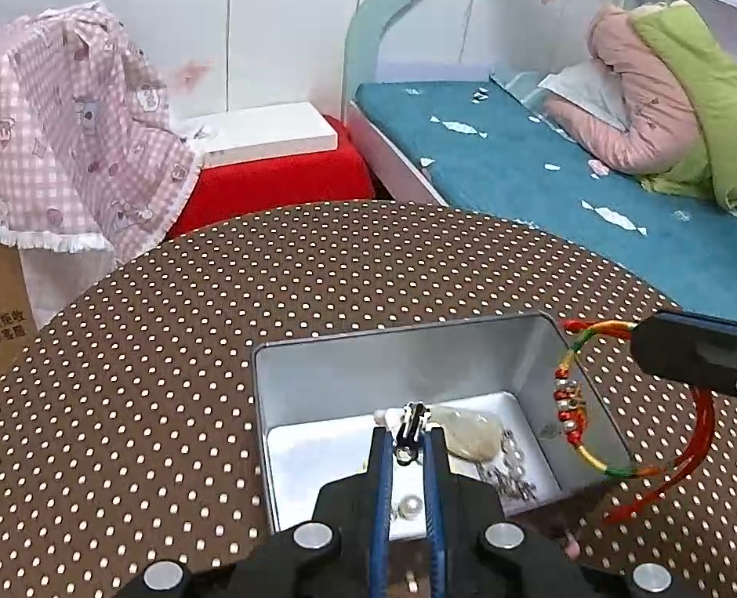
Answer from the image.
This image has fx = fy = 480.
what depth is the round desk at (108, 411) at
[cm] About 24 cm
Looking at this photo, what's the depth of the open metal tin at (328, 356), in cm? About 21 cm
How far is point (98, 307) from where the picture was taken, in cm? About 30 cm
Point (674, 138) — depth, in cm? About 102 cm
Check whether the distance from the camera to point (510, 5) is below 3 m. Yes
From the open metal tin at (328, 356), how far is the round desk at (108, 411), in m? About 0.14 m
